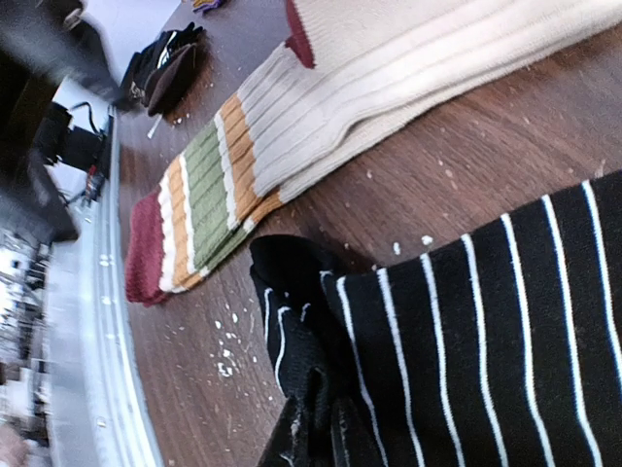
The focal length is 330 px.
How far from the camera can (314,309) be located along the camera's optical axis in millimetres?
95

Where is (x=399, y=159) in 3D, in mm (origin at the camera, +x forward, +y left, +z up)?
(106, -28, 24)

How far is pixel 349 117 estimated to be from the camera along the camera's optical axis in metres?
0.109

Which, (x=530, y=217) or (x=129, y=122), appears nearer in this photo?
(x=530, y=217)

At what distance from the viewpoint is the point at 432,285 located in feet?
0.255

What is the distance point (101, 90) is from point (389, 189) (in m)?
0.094

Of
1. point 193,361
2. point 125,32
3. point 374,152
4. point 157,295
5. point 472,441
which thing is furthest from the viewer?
point 125,32

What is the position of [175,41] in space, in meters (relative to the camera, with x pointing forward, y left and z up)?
(0.276, 0.142, 0.192)

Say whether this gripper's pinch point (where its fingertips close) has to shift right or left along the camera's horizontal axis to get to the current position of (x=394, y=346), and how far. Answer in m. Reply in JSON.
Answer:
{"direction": "right", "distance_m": 0.019}

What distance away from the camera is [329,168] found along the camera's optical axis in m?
0.120

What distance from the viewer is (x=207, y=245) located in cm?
15.0

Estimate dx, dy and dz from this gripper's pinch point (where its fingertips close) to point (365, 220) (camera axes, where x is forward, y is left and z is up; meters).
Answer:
(0.017, -0.015, 0.058)

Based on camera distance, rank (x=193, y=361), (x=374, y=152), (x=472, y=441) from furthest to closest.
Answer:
(x=193, y=361), (x=374, y=152), (x=472, y=441)

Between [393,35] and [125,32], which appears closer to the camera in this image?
[393,35]

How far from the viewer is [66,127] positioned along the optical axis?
36.9 cm

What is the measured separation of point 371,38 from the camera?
0.109m

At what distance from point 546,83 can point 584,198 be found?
41mm

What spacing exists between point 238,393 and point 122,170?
0.310m

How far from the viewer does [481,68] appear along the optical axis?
0.276ft

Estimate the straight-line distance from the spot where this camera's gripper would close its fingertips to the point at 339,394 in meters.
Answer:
0.015

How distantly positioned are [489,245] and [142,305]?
0.217 m

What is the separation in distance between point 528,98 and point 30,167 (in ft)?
0.585

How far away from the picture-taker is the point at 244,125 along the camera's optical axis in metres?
0.155

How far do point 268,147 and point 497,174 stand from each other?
91 millimetres

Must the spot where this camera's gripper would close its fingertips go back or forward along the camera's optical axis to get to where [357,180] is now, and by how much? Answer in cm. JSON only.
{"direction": "forward", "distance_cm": 2.3}

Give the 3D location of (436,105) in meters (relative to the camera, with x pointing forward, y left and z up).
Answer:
(0.101, -0.041, 0.042)

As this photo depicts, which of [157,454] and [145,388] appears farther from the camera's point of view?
[145,388]
